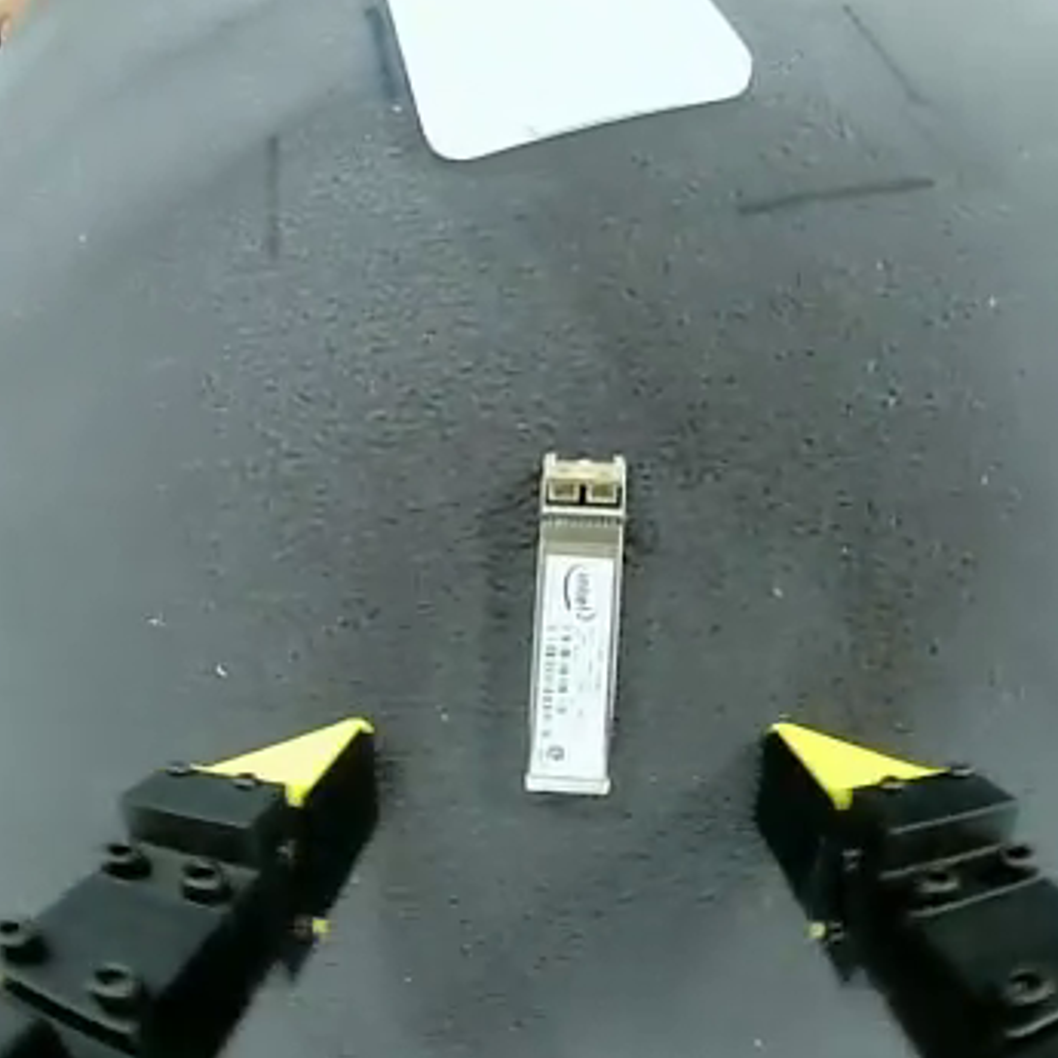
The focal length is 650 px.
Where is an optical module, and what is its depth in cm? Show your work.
Pixel: (571, 633)
Opposite edges: (569, 792), (584, 461)
Size in the image = √((584 − 569)² + (792 − 461)²) = 331 px
Real size ≈ 5.5 cm
Depth = focal length × real size ÷ size in the image = 650 × 5.5 ÷ 331 = 10.8 cm
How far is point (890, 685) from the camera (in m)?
0.105
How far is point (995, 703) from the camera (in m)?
0.103
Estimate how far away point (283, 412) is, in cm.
12.2
